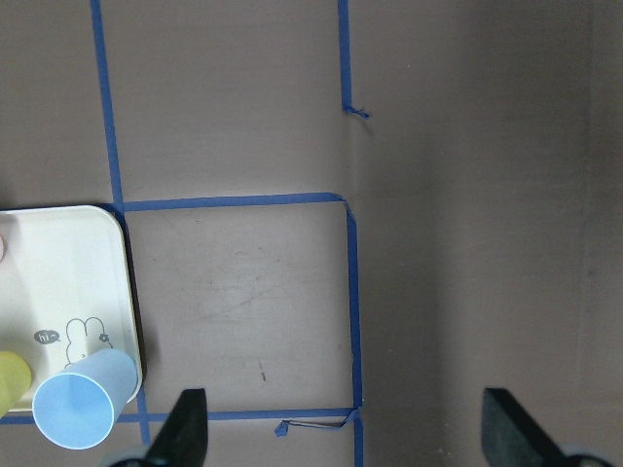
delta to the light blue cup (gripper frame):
left by 25.8 cm, down by 15.1 cm, forward by 28.9 cm
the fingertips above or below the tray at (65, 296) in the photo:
below
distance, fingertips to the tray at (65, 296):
42.8 cm
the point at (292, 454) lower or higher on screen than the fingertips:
lower
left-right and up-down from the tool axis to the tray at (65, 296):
left by 28.2 cm, down by 4.5 cm
